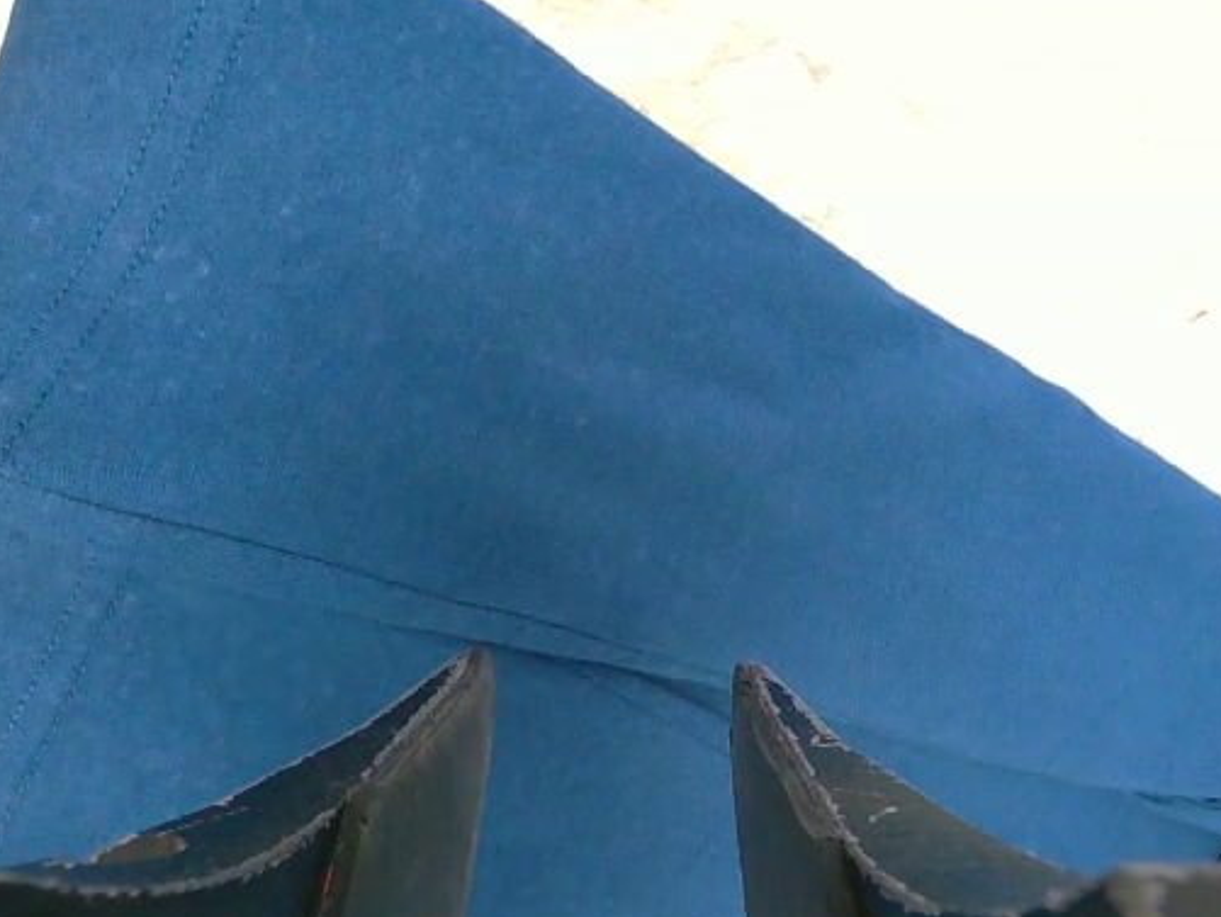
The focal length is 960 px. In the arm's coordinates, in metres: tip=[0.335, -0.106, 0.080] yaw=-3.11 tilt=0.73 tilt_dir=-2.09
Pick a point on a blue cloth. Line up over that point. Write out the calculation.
Blue cloth: pixel (324, 349)
Spot straight below the gripper: (499, 578)
Offset right in the picture: about -0.031 m
Offset up in the picture: about 0.048 m
Picture right, in the arm's axes = (cos(yaw), sin(yaw)) = (cos(-3.11), sin(-3.11)) = (-1.000, -0.032)
Picture up, in the arm's axes = (-sin(yaw), cos(yaw)) = (0.032, -1.000)
Move = offset right * picture right + offset up * picture up = -0.031 * (-1.000, -0.032) + 0.048 * (0.032, -1.000) = (0.033, -0.047) m
Goal = tip + move = (0.335, -0.106) + (0.033, -0.047) = (0.368, -0.153) m
Length of the move = sqrt(0.033^2 + (-0.047)^2) = 0.057 m
Lined up already (within 0.02 m)? 0.057 >= 0.02, so no
